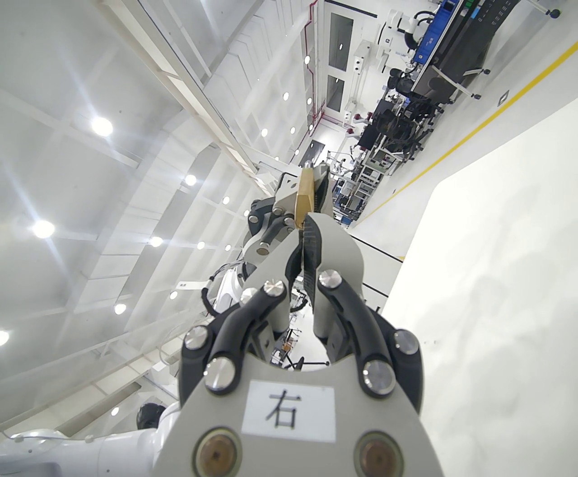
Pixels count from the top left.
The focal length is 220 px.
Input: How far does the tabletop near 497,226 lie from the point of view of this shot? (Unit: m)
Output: around 0.28 meters
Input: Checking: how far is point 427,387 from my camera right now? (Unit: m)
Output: around 0.27 meters
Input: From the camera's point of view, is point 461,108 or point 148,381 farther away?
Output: point 148,381
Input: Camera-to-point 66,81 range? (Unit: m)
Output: around 2.40 meters
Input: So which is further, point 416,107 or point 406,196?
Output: point 416,107
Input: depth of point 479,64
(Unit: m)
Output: around 2.57 meters
